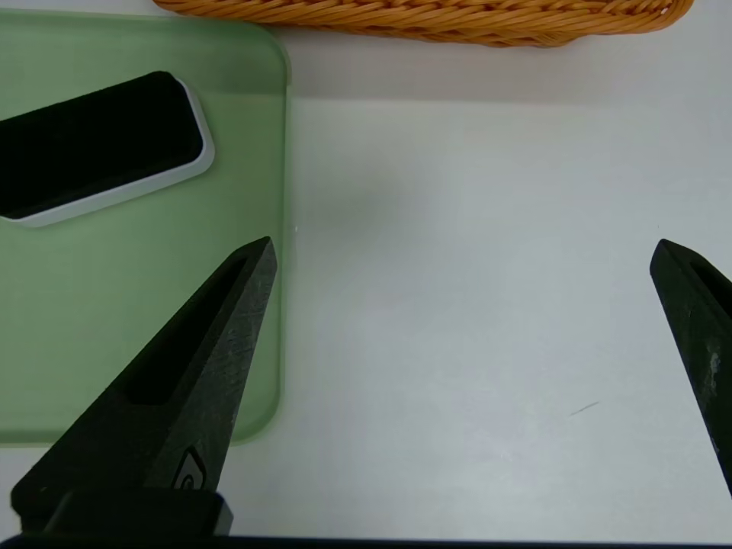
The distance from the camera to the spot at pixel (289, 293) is 0.33 meters.
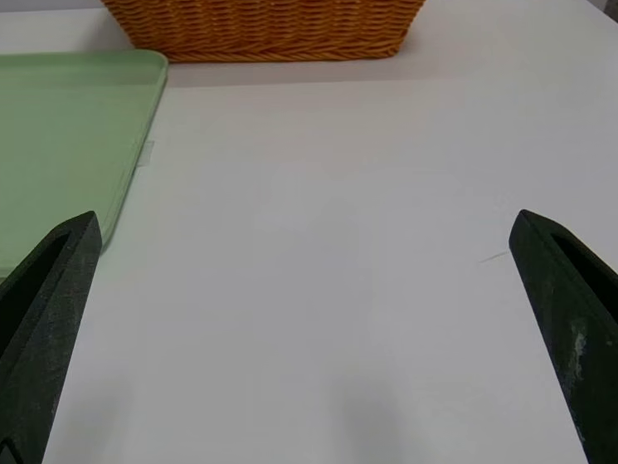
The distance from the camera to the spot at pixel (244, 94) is 0.41 meters.
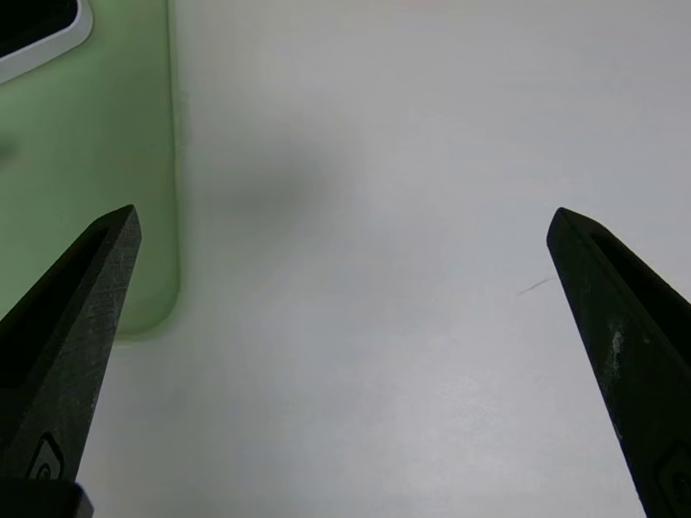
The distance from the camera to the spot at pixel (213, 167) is 0.30 meters.
